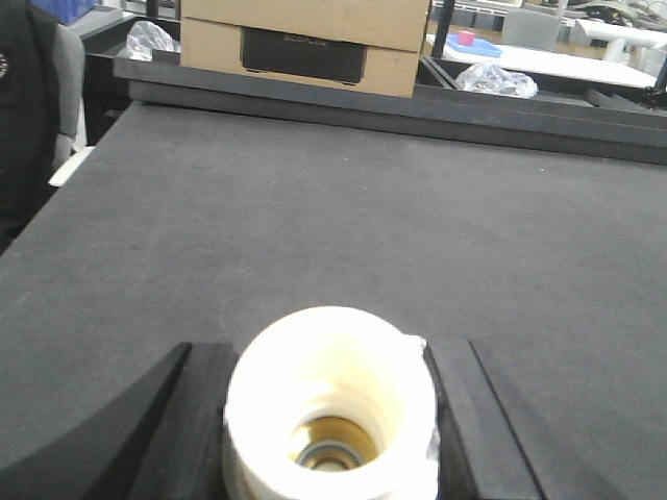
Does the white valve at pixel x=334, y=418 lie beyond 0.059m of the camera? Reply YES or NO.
YES

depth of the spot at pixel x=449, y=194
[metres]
0.870m

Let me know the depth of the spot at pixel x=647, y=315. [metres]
0.619m

